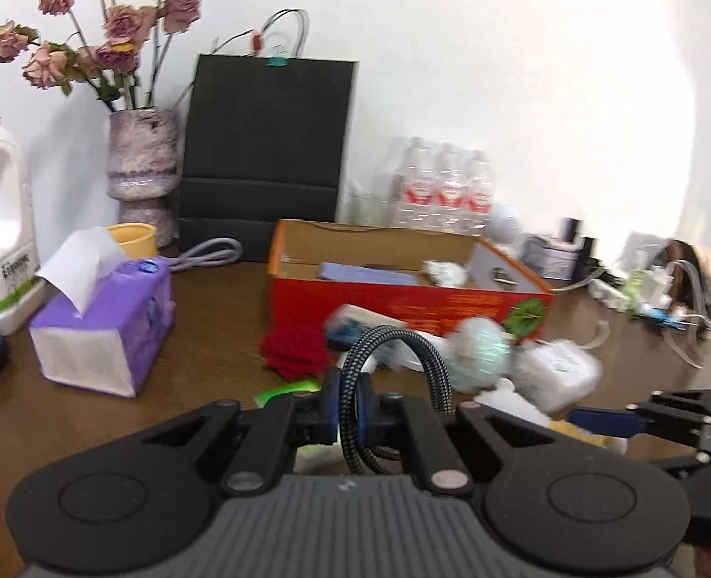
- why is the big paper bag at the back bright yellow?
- It's not yellow, it's black.
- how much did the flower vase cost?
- Can't tell from a photo.
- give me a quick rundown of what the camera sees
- A cluttered brown table against a white wall, with an open box and assorted small items in the middle. Behind them are a dark paper bag, a vase of flowers and some clear bottles, with cables on the right. The black gripper and a looped cable are in the foreground.
- What's the distance to the red cloth at pixel (294,349) from the camera position?
- approx. 30 centimetres
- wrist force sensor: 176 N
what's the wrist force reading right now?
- The wrist force sensor reads 176 N.
- Check whether the distance from the camera to the spot at (617,292) is below 130 centimetres. Answer yes or no.
- yes
